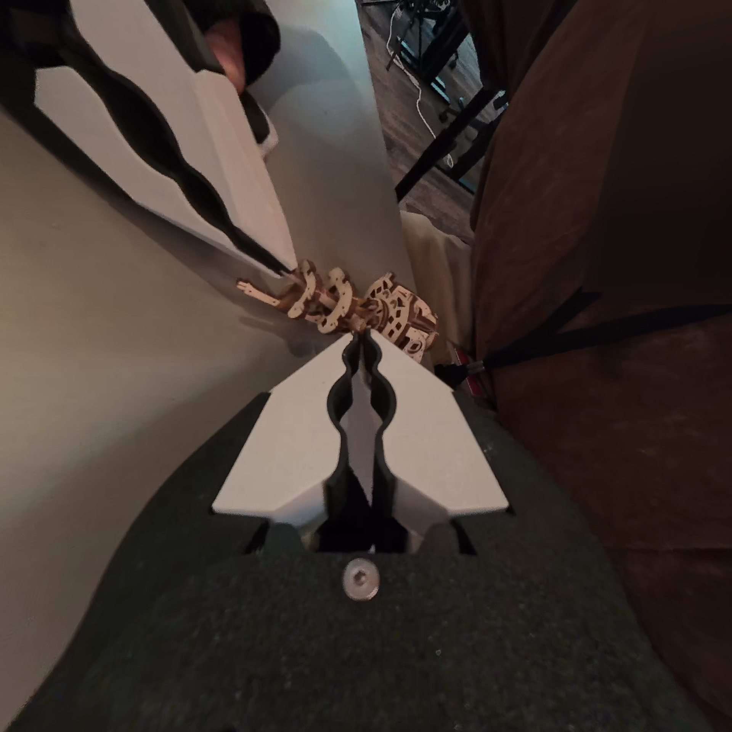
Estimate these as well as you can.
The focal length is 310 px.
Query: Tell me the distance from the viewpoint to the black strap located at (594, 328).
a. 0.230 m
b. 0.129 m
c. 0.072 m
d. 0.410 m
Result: a
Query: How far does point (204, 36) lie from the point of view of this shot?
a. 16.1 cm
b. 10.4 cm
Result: b
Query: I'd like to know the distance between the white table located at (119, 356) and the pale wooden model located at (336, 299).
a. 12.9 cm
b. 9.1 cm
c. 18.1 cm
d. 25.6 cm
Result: b
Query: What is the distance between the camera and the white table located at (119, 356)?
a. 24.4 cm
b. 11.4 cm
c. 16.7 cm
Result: b
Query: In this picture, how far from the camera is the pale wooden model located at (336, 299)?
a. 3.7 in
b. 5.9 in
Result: b
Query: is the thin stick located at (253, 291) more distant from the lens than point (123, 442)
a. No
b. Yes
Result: b
